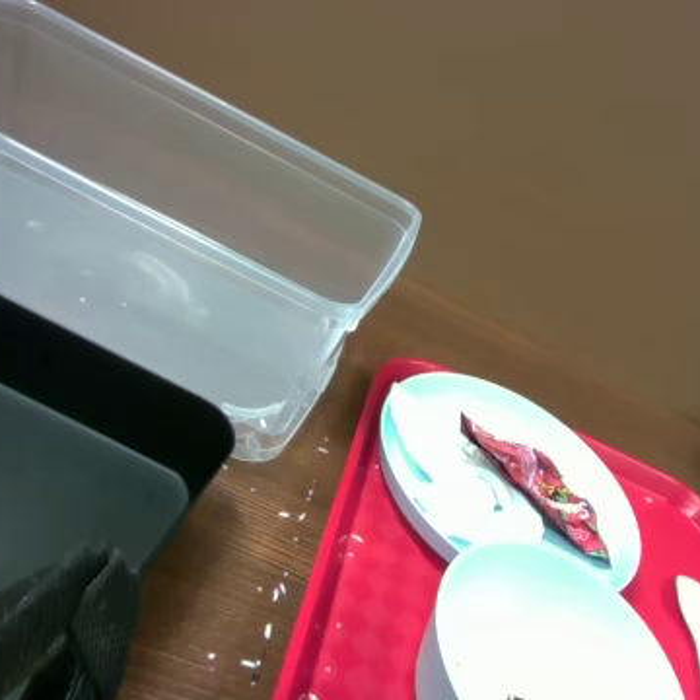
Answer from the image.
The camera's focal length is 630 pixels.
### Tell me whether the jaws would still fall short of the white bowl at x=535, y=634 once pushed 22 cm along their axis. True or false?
False.

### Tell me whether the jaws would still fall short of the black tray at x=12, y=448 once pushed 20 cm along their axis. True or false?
False.

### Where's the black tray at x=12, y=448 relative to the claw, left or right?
left

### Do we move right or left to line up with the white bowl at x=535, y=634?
right

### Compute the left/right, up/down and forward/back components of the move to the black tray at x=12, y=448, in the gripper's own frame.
Left 18.4 cm, down 8.4 cm, forward 15.4 cm.

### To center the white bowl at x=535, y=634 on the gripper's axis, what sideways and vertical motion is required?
Right 4.7 cm, down 17.8 cm.

